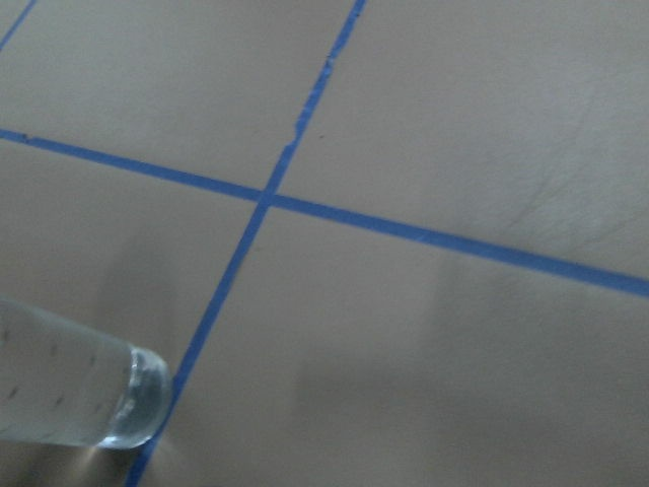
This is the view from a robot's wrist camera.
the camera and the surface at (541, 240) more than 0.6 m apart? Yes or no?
no
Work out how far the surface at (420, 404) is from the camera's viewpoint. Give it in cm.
~25.2 cm
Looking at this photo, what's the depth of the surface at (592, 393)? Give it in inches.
~9.2 in
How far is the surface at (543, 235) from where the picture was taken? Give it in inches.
~10.7 in
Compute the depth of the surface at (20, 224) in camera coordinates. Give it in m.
~0.389 m
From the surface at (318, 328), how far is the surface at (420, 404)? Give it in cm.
~7.3 cm
